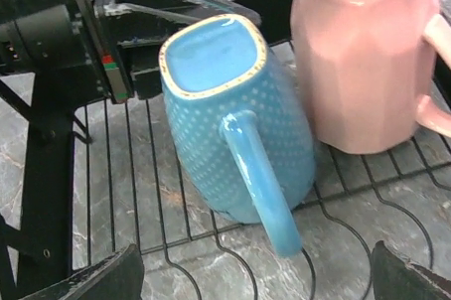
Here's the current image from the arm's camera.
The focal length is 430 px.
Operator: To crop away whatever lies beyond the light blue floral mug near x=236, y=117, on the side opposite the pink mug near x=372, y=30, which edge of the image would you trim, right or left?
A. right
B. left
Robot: B. left
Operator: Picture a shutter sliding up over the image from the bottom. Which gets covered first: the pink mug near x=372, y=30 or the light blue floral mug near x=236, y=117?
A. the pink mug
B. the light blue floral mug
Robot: B. the light blue floral mug
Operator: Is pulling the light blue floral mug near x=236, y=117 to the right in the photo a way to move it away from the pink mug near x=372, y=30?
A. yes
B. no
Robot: B. no
